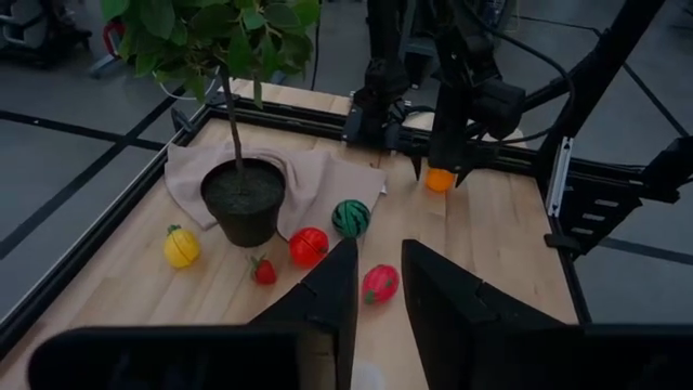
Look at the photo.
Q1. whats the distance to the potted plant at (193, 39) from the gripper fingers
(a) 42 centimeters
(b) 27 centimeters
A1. b

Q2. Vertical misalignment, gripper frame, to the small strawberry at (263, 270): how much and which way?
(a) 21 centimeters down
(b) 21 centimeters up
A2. a

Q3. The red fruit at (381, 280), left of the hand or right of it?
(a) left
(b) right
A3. b

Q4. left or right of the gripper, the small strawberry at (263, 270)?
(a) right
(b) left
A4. b

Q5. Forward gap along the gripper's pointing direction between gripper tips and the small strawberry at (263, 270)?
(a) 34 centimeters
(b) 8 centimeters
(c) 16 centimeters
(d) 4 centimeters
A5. a

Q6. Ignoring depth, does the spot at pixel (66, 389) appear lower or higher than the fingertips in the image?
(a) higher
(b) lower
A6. b

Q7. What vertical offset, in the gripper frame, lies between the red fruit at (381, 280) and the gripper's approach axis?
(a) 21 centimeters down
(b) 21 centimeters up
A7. a

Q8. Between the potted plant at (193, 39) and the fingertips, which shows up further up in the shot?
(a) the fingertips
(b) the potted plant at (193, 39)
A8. b

